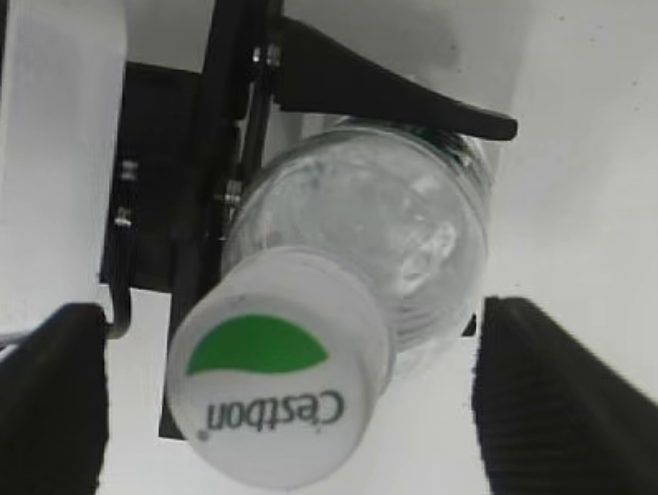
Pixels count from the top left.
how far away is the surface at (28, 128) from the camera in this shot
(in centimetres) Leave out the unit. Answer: 13.9
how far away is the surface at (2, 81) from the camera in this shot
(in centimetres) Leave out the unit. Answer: 13.7
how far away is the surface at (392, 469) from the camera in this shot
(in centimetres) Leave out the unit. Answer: 31.3
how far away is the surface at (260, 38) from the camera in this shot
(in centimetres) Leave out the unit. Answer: 21.0
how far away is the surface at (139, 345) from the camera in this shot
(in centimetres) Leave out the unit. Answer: 32.1
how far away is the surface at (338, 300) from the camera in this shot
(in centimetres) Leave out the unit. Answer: 11.1
